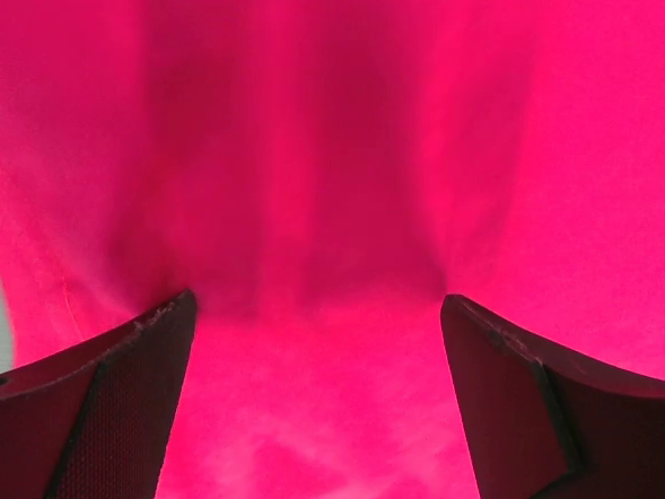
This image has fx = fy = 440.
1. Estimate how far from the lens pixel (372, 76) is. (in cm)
12.0 cm
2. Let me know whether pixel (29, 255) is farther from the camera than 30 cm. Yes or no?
no
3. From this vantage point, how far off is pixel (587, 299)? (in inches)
6.4 in
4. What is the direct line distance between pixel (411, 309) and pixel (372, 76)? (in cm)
8.1 cm
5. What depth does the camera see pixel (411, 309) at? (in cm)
15.9 cm
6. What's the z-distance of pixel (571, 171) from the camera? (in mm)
138 mm
